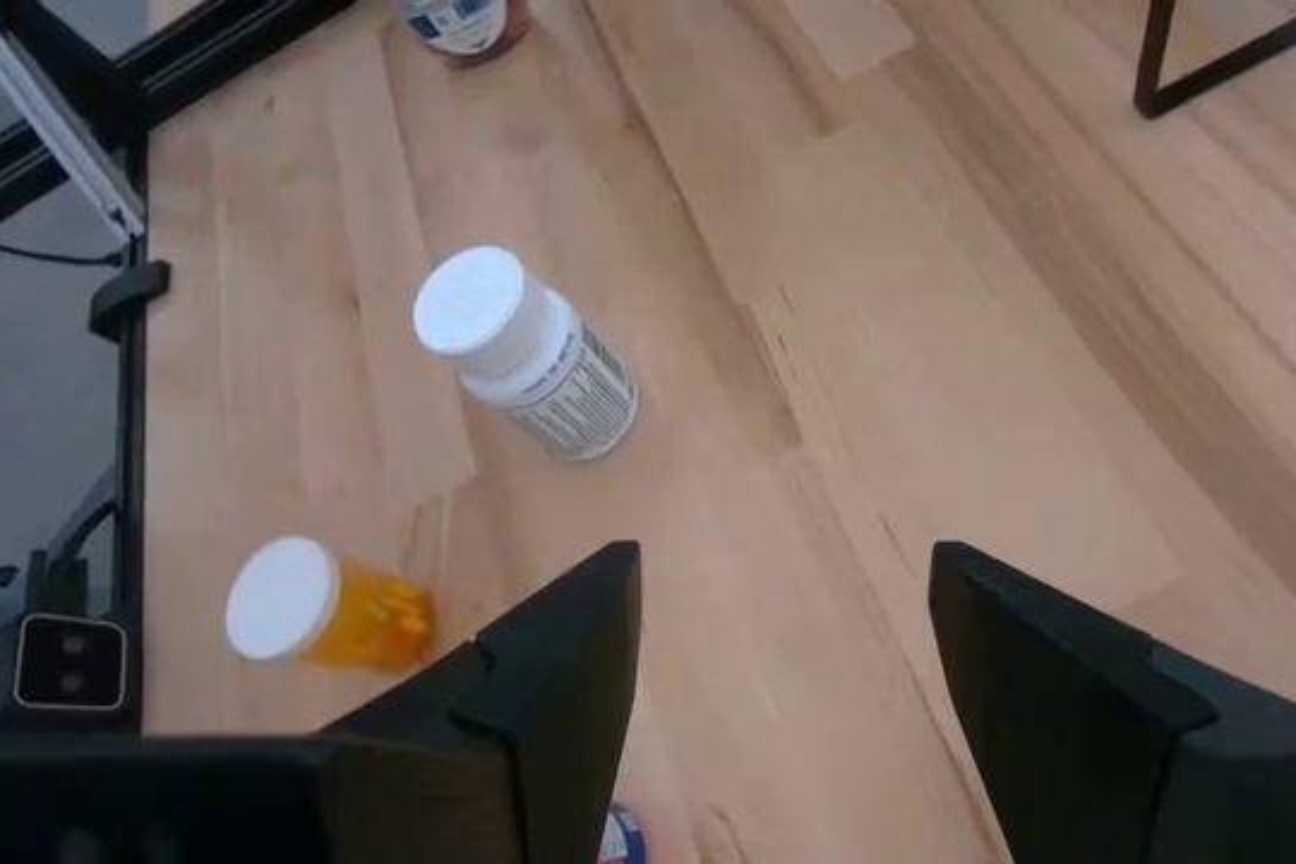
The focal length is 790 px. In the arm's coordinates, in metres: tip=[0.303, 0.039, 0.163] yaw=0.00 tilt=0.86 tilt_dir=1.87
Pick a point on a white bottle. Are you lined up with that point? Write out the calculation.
White bottle: pixel (495, 322)
Going straight down, the gripper lands at: (929, 710)
Error right in the picture ≈ -0.118 m
Error up in the picture ≈ 0.116 m
Picture right, in the arm's axes = (cos(yaw), sin(yaw)) = (cos(0.00), sin(0.00)) = (1.000, 0.000)
Picture up, in the arm's axes = (-sin(yaw), cos(yaw)) = (0.000, 1.000)
Move = error right * picture right + error up * picture up = -0.118 * (1.000, 0.000) + 0.116 * (0.000, 1.000) = (-0.118, 0.116) m
Goal = tip + move = (0.303, 0.039) + (-0.118, 0.116) = (0.185, 0.155) m
Length of the move = sqrt((-0.118)^2 + 0.116^2) = 0.165 m
Lined up (within 0.02 m)? 0.165 >= 0.02, so no
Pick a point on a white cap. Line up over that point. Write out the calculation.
White cap: pixel (282, 601)
Going straight down, the gripper lands at: (929, 710)
Error right in the picture ≈ -0.214 m
Error up in the picture ≈ 0.036 m
Picture right, in the arm's axes = (cos(yaw), sin(yaw)) = (cos(0.00), sin(0.00)) = (1.000, 0.000)
Picture up, in the arm's axes = (-sin(yaw), cos(yaw)) = (0.000, 1.000)
Move = error right * picture right + error up * picture up = -0.214 * (1.000, 0.000) + 0.036 * (0.000, 1.000) = (-0.214, 0.036) m
Goal = tip + move = (0.303, 0.039) + (-0.214, 0.036) = (0.089, 0.075) m
Length of the move = sqrt((-0.214)^2 + 0.036^2) = 0.217 m
Lined up before the move (within 0.02 m)? 0.217 >= 0.02, so no
